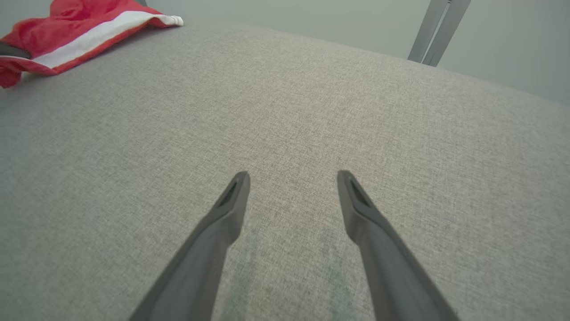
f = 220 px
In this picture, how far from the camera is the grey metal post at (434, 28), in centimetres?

Estimated at 49.6cm.

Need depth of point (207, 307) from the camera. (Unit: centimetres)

Somewhere near 6.3cm.

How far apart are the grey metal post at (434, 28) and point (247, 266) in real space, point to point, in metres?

I'd say 0.635m.

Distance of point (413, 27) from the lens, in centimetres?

Somewhere near 51.4cm.

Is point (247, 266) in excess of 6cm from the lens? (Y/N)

Y.

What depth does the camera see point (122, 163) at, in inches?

About 7.2in.

